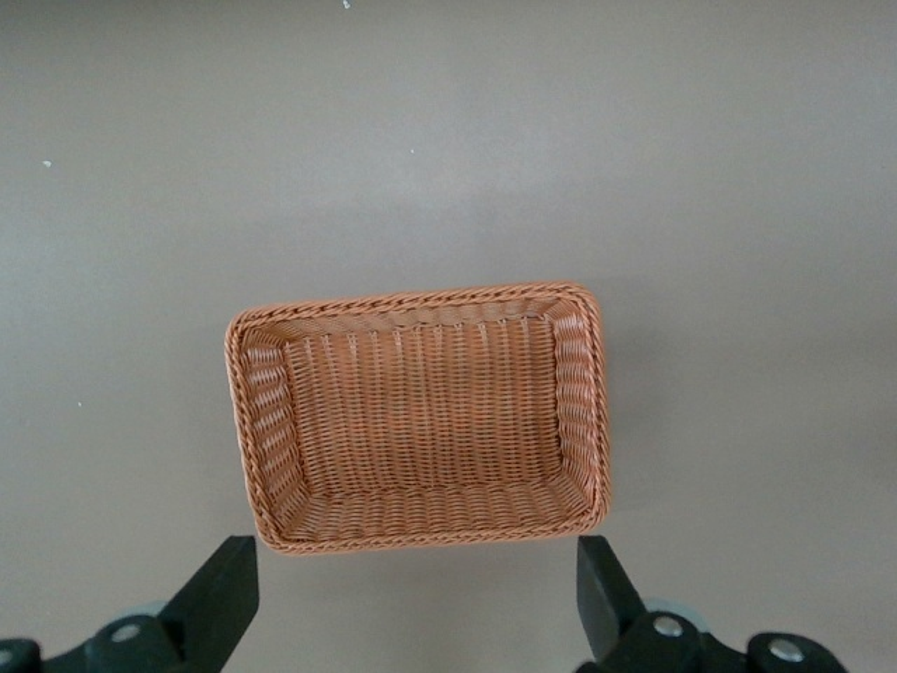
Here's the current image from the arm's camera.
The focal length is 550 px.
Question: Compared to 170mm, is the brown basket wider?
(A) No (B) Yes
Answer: B

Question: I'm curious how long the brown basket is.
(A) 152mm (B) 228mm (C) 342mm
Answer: C

